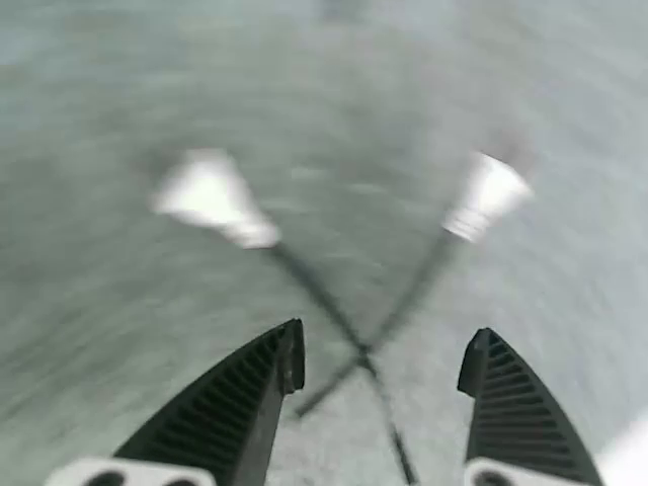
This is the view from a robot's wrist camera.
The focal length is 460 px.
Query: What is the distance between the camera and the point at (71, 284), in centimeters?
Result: Close to 15.6cm.
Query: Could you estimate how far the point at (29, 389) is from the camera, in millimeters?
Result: Estimated at 166mm.
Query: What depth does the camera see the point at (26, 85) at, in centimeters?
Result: 12.7cm, roughly.
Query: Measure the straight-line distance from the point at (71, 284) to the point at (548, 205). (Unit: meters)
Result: Around 0.227m.
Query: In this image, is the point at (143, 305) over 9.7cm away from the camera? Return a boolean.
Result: True
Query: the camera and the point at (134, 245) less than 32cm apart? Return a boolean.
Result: True
